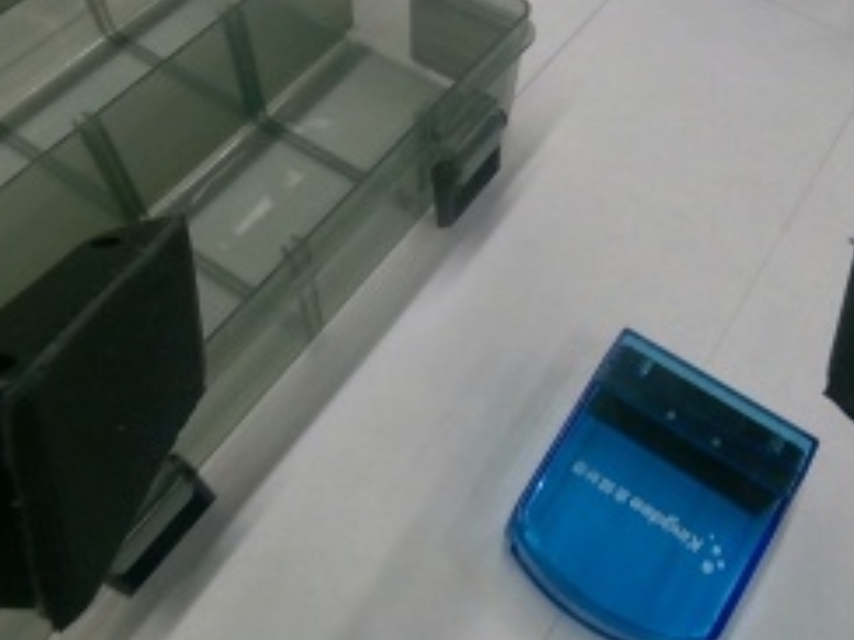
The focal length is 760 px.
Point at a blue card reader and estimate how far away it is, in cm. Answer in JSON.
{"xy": [663, 498], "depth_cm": 16.1}
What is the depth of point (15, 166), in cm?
21.8
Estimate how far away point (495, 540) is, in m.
0.174
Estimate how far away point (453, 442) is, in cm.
18.5
